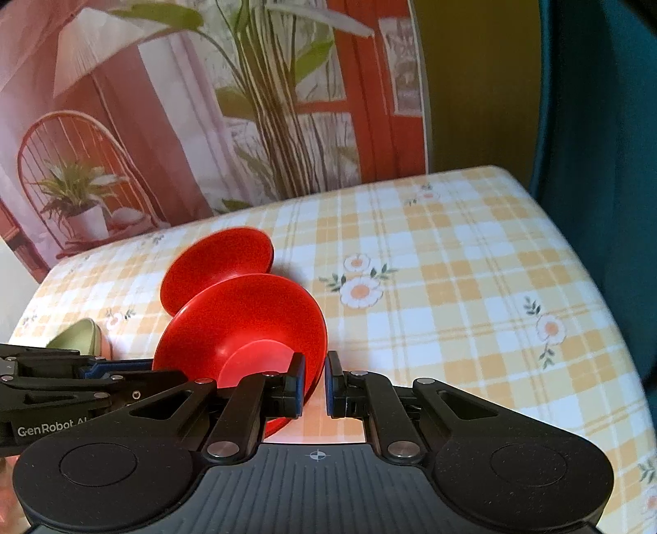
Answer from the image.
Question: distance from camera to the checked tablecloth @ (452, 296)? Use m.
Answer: About 0.255 m from the camera.

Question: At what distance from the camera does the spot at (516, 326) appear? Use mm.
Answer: About 216 mm.

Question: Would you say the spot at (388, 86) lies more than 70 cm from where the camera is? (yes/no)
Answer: No.

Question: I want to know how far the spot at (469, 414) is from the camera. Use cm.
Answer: The spot at (469, 414) sits about 6.8 cm away.

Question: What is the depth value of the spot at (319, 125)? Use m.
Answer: 0.407 m, roughly.

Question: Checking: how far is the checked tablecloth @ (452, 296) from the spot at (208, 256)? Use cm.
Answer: I'd say 24.9 cm.

